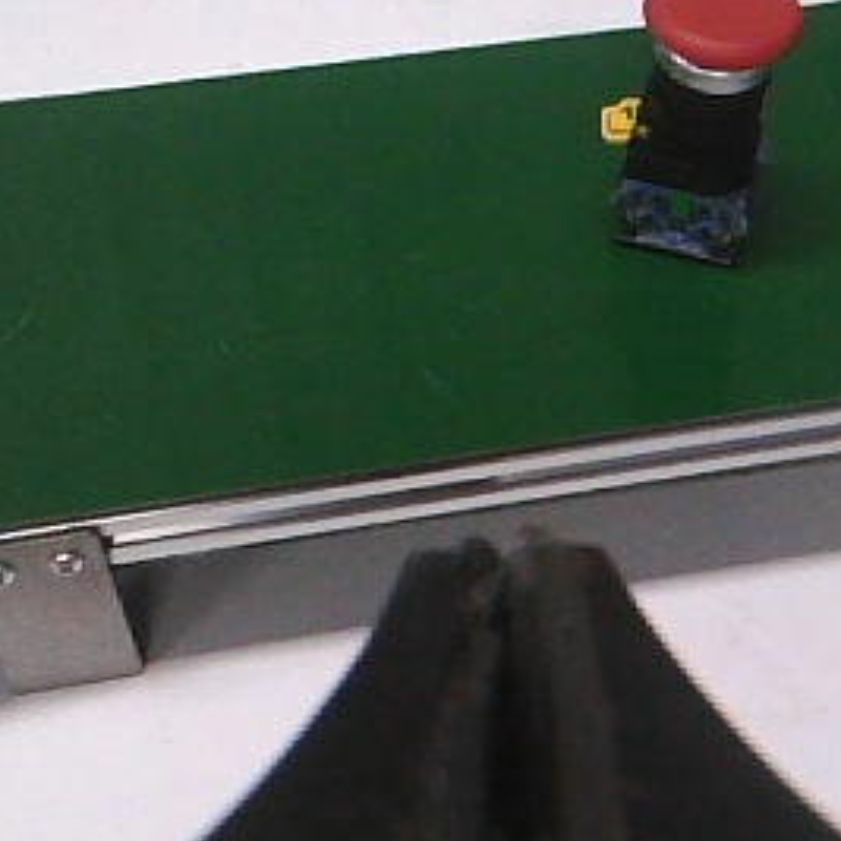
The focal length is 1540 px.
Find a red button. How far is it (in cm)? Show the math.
Pixel: (722, 11)
Opposite edges: (644, 14), (801, 14)
Size in the image = 801 - 644 = 157 px
Real size ~ 3.7 cm
Distance from the camera = focal length * real size / size in the image = 1540 * 3.7 / 157 = 36.3 cm
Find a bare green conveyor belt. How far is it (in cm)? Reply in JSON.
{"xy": [7, 316], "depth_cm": 39.7}
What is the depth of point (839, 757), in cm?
39.4
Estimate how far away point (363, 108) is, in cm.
44.8
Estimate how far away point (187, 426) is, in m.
0.374
